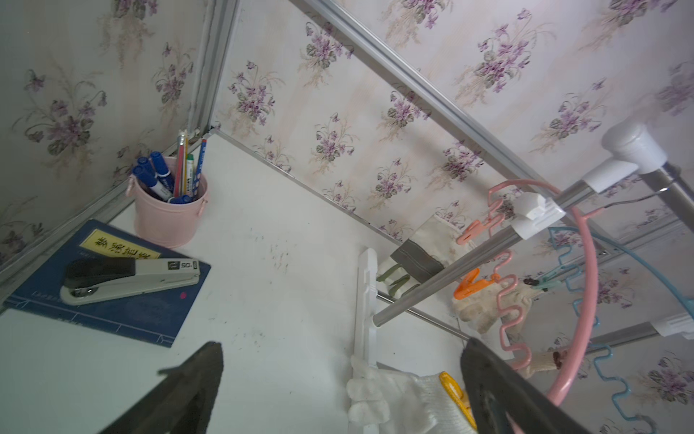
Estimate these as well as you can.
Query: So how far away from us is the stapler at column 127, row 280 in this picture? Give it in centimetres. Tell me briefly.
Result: The camera is separated from the stapler at column 127, row 280 by 32.5 centimeters.
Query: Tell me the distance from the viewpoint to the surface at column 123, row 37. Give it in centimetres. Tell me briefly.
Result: The surface at column 123, row 37 sits 34.9 centimeters from the camera.
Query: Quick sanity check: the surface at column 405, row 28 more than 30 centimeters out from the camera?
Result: yes
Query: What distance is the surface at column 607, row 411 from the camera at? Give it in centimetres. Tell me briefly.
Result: The surface at column 607, row 411 lies at roughly 63.4 centimeters from the camera.
